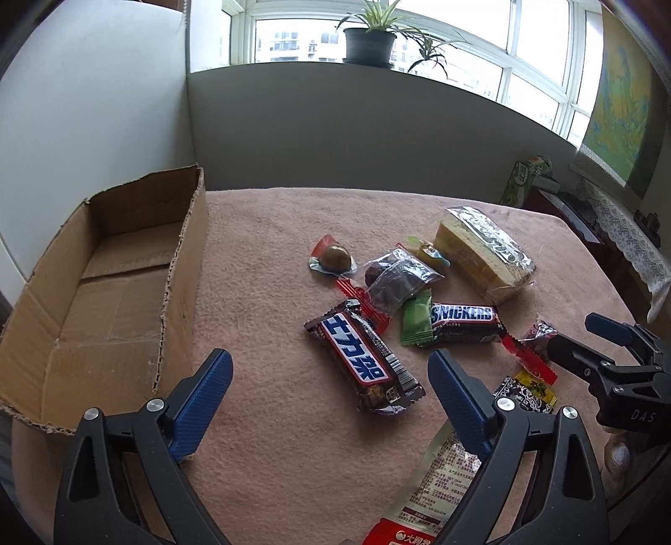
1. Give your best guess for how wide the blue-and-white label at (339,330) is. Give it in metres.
~0.016 metres
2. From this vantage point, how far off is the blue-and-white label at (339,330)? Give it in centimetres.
~15.8 centimetres
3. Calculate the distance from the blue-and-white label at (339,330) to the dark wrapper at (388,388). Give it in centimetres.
~4.7 centimetres
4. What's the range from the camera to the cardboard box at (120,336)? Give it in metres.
~0.148 metres
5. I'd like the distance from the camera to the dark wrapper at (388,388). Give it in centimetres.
~13.4 centimetres
